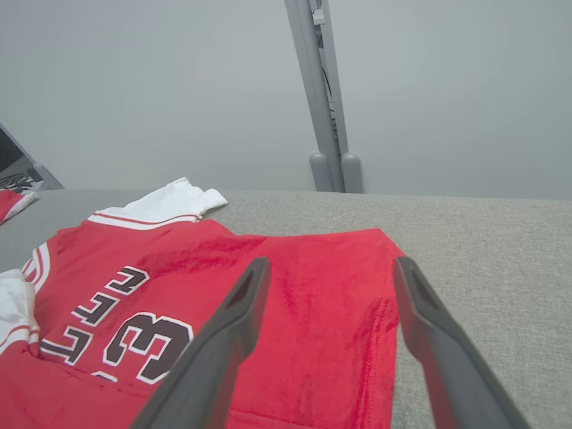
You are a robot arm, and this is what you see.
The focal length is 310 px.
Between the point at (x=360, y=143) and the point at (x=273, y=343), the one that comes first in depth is the point at (x=273, y=343).
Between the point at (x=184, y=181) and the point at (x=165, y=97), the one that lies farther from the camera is the point at (x=165, y=97).
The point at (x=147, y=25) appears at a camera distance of 612 mm.
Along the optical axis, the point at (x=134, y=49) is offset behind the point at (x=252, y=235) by 367 mm.
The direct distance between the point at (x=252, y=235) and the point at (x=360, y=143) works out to 393 mm.
